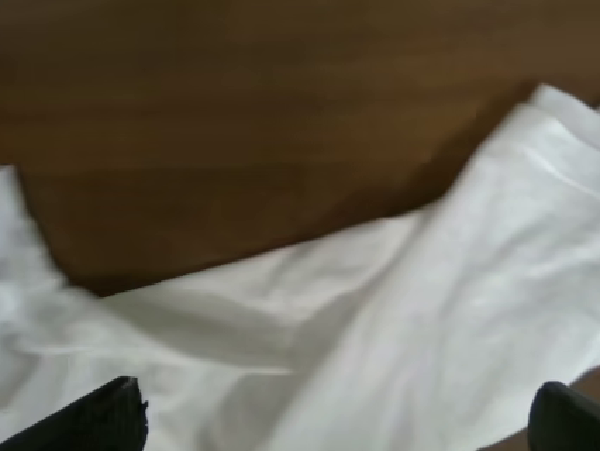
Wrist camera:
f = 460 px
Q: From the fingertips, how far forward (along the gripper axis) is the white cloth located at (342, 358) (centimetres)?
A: 11.7 centimetres
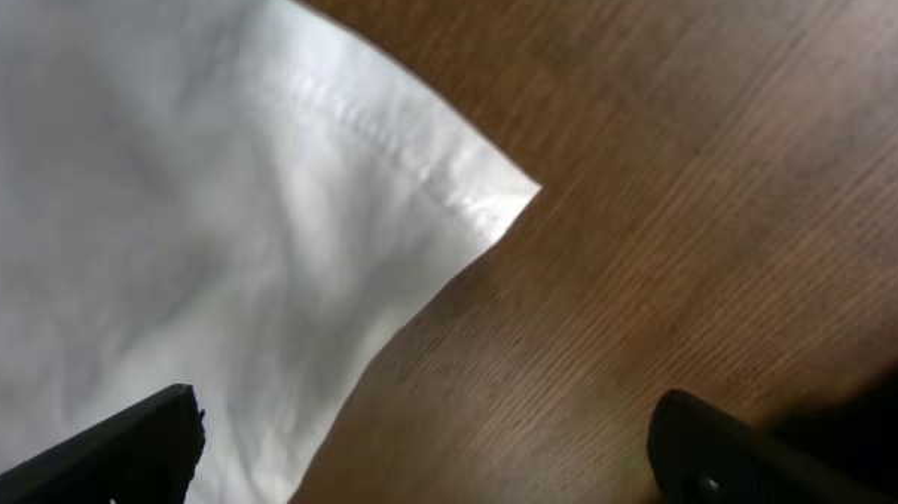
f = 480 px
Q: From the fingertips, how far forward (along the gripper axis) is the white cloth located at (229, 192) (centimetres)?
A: 5.3 centimetres
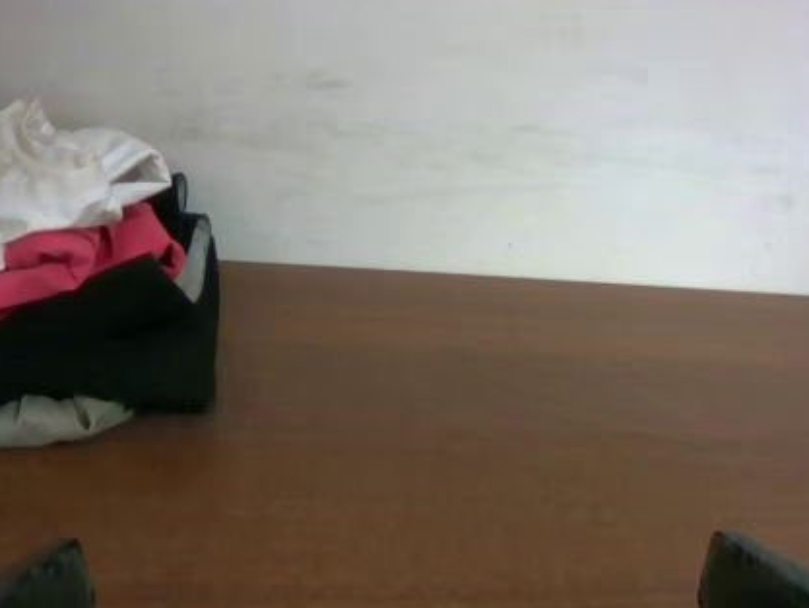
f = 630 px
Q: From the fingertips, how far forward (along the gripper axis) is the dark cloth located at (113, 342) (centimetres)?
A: 27.7 centimetres
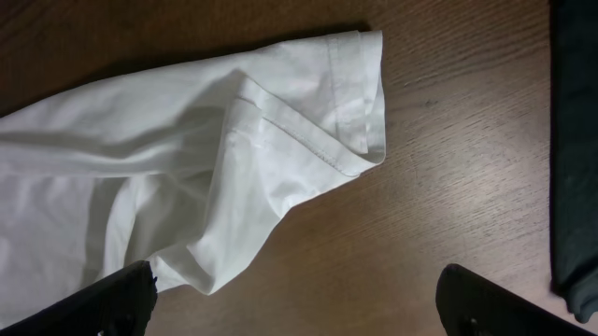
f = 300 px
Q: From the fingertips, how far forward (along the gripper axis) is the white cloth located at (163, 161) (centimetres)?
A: 14.1 centimetres
